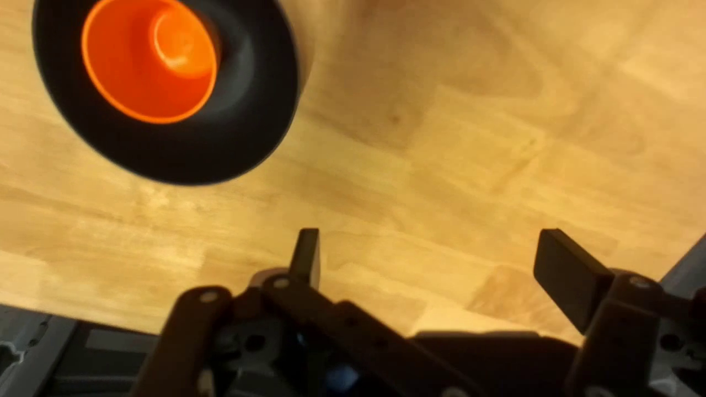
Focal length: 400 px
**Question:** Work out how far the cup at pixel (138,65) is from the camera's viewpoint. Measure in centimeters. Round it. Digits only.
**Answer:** 31

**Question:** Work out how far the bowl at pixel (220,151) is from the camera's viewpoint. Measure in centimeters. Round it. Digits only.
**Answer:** 34

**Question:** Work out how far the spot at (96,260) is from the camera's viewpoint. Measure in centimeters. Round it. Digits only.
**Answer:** 42

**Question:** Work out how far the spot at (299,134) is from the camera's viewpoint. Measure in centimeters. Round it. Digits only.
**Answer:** 38

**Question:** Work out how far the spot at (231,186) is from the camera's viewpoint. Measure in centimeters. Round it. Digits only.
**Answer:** 40

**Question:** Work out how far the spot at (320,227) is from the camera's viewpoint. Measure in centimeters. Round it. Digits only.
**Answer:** 43

